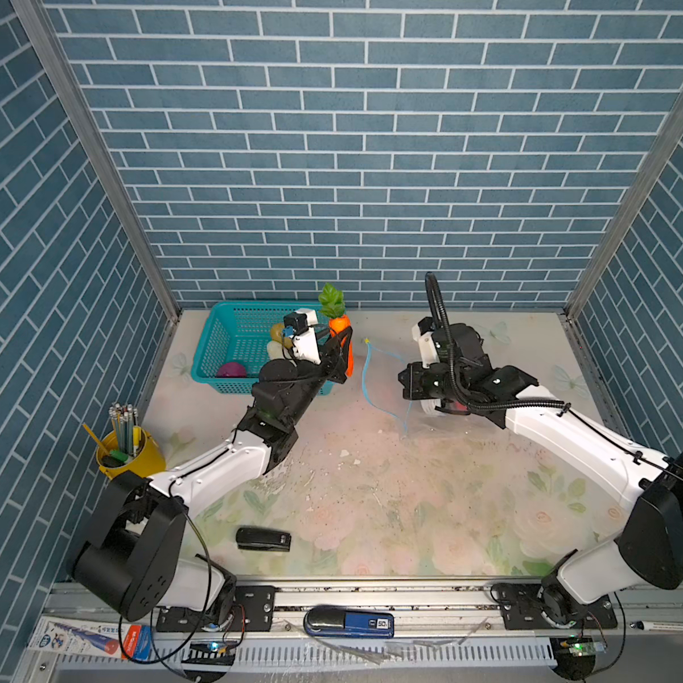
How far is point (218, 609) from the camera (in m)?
0.659
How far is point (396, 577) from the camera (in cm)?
79.5
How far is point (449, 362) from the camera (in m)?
0.626
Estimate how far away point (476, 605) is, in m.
0.771
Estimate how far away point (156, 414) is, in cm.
101.2
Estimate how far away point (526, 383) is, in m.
0.589
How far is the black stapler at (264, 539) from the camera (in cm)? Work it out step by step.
Edge pixels: (234, 539), (293, 539)
Actual size: about 11.1 cm
Size in pixels = 293 - 234 = 59 px
Focal length: about 420 px
Distance = focal length * actual size / size in pixels = 420 * 11.1 / 59 = 79.0 cm
